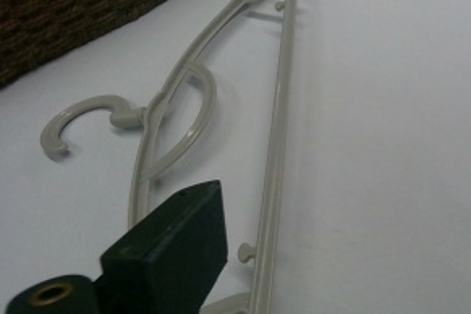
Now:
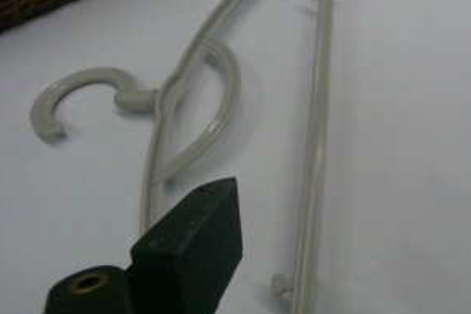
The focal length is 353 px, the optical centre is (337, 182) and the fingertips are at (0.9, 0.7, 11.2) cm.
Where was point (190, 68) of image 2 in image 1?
[174, 89]
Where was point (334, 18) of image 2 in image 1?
[296, 36]
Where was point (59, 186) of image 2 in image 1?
[63, 194]
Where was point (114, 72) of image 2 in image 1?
[111, 98]
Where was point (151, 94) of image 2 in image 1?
[140, 112]
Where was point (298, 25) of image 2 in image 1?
[271, 46]
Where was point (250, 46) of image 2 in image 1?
[227, 67]
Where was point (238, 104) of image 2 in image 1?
[214, 112]
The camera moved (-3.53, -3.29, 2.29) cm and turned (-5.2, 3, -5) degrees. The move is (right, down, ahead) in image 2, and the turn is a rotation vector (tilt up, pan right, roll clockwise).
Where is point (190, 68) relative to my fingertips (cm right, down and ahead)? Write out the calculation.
In image 1: (174, 89)
Lens distortion: small
Without the rotation = (174, 89) rotated by (5.2, -3, 5) degrees = (156, 35)
Disparity in x = 156 − 190 = -34 px
Pixels from centre = 156 − 337 = -181 px
Depth = (focal length × move right − pixels from centre × move ahead) / disparity = (353 × (-3.53) − (-181) × 2.29) / (-34) = (-1246.09 − (-414.49)) / (-34) = -831.6 / (-34) = 24.5 cm
Right of the camera ≈ -10.4 cm
Down from the camera ≈ -8.0 cm
Offset = (right, down, depth) − fingertips = (-10.4, -8.0, 24.5) − (0.9, 0.7, 11.2) = (-11.3, -8.7, 13.3) cm
Between the fingers? no
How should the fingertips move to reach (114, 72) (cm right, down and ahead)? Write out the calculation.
In image 1: (111, 98)
Lens distortion: small
Without the rotation = (111, 98) rotated by (5.2, -3, 5) degrees = (87, 38)
Disparity in y = 38 − 72 = -34 px
Pixels from centre = 38 − 182 = -144 px
Depth = (focal length × move down − pixels from centre × move ahead) / disparity = (353 × (-3.29) − (-144) × 2.29) / (-34) = (-1161.37 − (-329.76)) / (-34) = -831.61 / (-34) = 24.5 cm
Right of the camera ≈ -15.7 cm
Down from the camera ≈ -7.7 cm
Offset = (right, down, depth) − fingertips = (-15.7, -7.7, 24.5) − (0.9, 0.7, 11.2) = (-16.6, -8.4, 13.3) cm
Between the fingers? no
